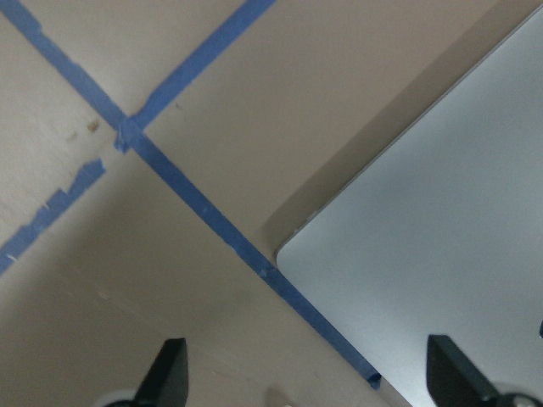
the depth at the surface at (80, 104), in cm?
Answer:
Roughly 20.2 cm.
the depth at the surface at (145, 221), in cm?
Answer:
Roughly 21.4 cm.
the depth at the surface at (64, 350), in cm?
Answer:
Roughly 22.2 cm.
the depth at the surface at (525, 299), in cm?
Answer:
Roughly 23.6 cm.
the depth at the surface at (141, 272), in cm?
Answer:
Roughly 21.9 cm.
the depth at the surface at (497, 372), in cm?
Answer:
Roughly 24.2 cm.
